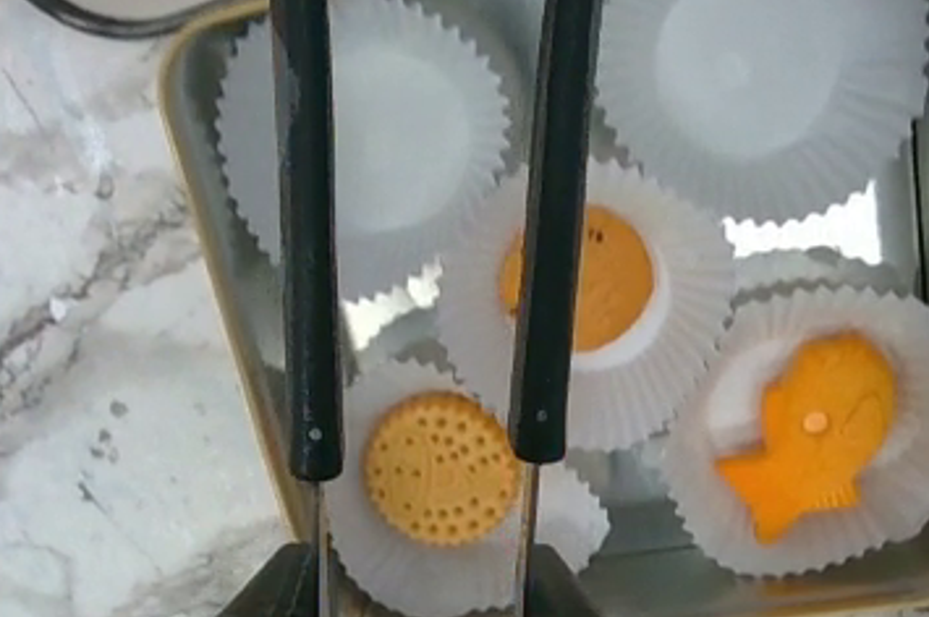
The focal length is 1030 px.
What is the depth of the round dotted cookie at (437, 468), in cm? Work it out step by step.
Physical size ≈ 5.0 cm
Endpoints: (403, 400), (475, 542)
Apparent size = √((475 − 403)² + (542 − 400)²) = 159 px
Depth = focal length × physical size ÷ apparent size = 1030 × 5.0 ÷ 159 = 32.4 cm
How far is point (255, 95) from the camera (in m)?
0.274
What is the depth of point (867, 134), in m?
0.259
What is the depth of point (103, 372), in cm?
33.7
